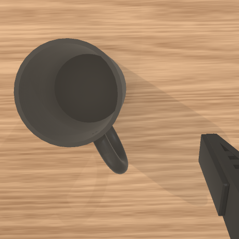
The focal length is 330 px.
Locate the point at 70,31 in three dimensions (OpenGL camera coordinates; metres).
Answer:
(-0.043, 0.078, -0.292)

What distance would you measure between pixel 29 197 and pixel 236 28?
24.6 cm

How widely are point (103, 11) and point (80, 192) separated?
0.551 ft

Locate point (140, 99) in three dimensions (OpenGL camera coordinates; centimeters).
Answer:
(1.9, 1.9, -29.7)

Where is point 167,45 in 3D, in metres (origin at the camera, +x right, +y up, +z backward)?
(0.043, 0.067, -0.290)

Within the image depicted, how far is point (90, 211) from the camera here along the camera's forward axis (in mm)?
313

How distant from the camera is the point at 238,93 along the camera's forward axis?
0.292 metres

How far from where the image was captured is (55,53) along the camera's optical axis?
23.4 centimetres

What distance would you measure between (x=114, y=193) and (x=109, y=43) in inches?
5.49

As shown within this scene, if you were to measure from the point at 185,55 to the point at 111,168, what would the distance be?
0.424ft

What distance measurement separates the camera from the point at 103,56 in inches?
7.84

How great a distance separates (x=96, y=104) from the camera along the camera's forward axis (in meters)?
0.295

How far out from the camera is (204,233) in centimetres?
31.1

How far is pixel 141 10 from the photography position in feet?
0.941

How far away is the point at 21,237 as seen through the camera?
12.58 inches

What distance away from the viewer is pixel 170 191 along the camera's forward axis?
1.007ft

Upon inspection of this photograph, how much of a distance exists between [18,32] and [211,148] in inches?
9.62
